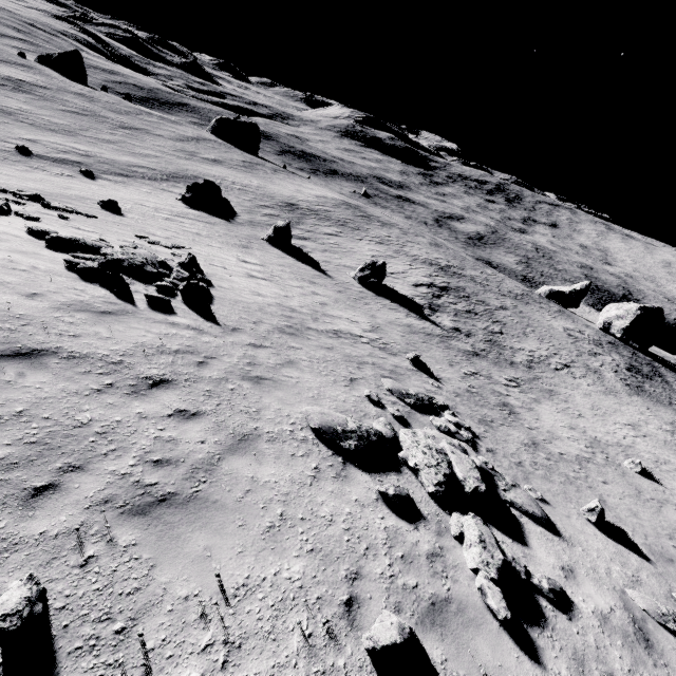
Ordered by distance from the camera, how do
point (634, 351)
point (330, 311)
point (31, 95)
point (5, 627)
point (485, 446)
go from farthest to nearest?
1. point (31, 95)
2. point (634, 351)
3. point (330, 311)
4. point (485, 446)
5. point (5, 627)

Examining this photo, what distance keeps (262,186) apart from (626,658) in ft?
181

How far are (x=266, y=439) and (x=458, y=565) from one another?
4019 mm

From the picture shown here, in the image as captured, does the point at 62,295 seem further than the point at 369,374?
No

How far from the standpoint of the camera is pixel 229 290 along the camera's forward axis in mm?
14508

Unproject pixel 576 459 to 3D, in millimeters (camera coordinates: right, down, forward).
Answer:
(9656, 4946, 13703)

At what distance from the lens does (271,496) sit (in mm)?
5410

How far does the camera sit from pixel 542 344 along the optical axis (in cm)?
3052

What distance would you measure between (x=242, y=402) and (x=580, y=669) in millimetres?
7051

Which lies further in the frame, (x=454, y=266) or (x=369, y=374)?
(x=454, y=266)

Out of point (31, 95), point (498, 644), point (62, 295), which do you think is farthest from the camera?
point (31, 95)

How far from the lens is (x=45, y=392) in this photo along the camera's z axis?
17.9 ft

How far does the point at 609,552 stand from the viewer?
27.3 feet

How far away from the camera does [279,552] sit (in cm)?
466

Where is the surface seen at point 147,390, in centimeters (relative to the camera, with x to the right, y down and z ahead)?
(-366, 100, 648)

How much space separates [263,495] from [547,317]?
4435cm

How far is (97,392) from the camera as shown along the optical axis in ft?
19.4

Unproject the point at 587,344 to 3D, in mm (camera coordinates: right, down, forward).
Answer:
(26699, 734, 36125)

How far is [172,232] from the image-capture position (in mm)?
21797

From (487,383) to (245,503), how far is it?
53.6 feet

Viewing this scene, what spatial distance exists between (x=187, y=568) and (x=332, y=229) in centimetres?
4018

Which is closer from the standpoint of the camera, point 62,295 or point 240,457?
point 240,457

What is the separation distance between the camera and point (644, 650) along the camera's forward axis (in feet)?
19.0
